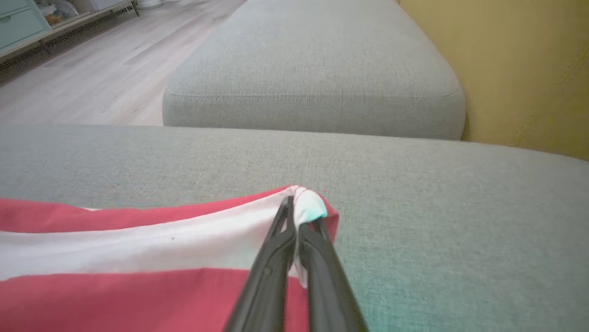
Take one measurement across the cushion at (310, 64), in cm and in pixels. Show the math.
Physical span ≈ 49.4 cm
Edges: (188, 58), (452, 71)
Apparent span = sqrt((452 - 188)^2 + (71 - 58)^2) = 264 px
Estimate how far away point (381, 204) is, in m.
0.167
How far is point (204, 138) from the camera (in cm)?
24.3
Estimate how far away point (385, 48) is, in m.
0.418
